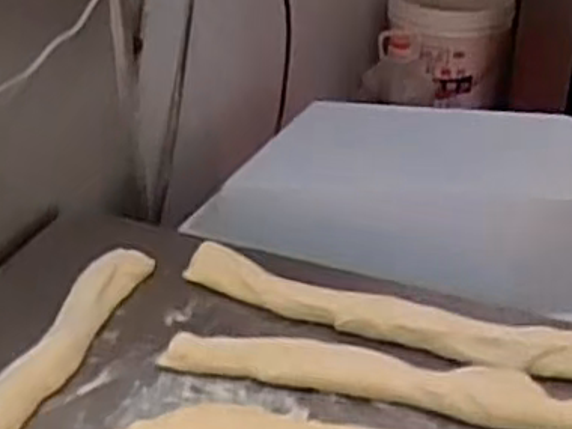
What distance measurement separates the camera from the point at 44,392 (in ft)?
2.793

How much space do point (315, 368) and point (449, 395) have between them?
0.124m

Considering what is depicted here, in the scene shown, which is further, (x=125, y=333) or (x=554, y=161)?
(x=554, y=161)

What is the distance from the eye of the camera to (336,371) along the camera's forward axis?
85.6 cm

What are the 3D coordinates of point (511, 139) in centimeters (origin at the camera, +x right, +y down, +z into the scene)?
(30.9, -10.3, 126.9)

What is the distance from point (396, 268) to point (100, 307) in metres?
0.475

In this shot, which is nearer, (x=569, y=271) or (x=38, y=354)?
(x=38, y=354)

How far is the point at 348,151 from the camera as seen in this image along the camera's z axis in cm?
128.5

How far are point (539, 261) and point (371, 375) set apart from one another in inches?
16.98

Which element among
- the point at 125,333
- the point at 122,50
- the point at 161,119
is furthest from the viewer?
the point at 161,119

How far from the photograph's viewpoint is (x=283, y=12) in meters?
2.088

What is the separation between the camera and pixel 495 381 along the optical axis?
2.726ft

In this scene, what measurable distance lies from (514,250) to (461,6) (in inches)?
44.92

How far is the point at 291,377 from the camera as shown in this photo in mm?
867

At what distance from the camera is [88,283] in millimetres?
998

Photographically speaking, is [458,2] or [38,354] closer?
[38,354]

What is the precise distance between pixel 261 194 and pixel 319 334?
347 millimetres

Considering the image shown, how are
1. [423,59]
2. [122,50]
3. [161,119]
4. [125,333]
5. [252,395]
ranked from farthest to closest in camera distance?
[423,59] > [161,119] > [122,50] > [125,333] > [252,395]

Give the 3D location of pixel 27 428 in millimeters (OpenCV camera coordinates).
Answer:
(-231, 192, 832)

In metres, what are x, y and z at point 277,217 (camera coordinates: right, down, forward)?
(-0.011, 0.004, 1.269)

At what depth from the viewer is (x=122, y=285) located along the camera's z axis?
1.001 metres

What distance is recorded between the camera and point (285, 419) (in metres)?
0.811

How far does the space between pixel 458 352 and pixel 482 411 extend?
0.086 m
